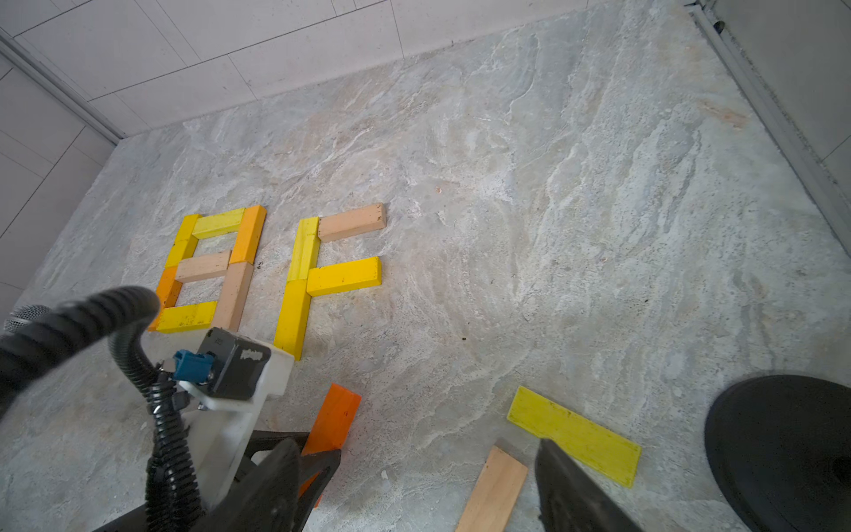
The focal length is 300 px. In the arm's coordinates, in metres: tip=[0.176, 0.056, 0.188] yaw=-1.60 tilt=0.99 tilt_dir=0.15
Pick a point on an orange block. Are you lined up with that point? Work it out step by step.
Orange block: pixel (335, 418)
Going straight down, the gripper lands at: (470, 455)
Error right in the picture ≈ -0.125 m
Error up in the picture ≈ 0.028 m
Picture right, in the arm's axes = (cos(yaw), sin(yaw)) = (cos(-1.60), sin(-1.60)) = (-0.029, -1.000)
Picture up, in the arm's axes = (-sin(yaw), cos(yaw)) = (1.000, -0.029)
Move = error right × picture right + error up × picture up = -0.125 × (-0.029, -1.000) + 0.028 × (1.000, -0.029) = (0.032, 0.124) m
Goal = tip + move = (0.176, 0.056) + (0.032, 0.124) = (0.208, 0.180) m
Distance to move = √(0.032² + 0.124²) = 0.128 m
Lined up (within 0.02 m)? 0.128 ≥ 0.02, so no
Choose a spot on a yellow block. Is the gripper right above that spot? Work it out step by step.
Yellow block: pixel (589, 442)
Going straight down, the gripper lands at: (470, 455)
Error right in the picture ≈ 0.092 m
Error up in the picture ≈ 0.009 m
Picture right, in the arm's axes = (cos(yaw), sin(yaw)) = (cos(-1.60), sin(-1.60)) = (-0.029, -1.000)
Picture up, in the arm's axes = (-sin(yaw), cos(yaw)) = (1.000, -0.029)
Move = error right × picture right + error up × picture up = 0.092 × (-0.029, -1.000) + 0.009 × (1.000, -0.029) = (0.006, -0.092) m
Goal = tip + move = (0.176, 0.056) + (0.006, -0.092) = (0.182, -0.036) m
Distance to move = √(0.006² + (-0.092)²) = 0.092 m
Lined up (within 0.02 m)? 0.092 ≥ 0.02, so no
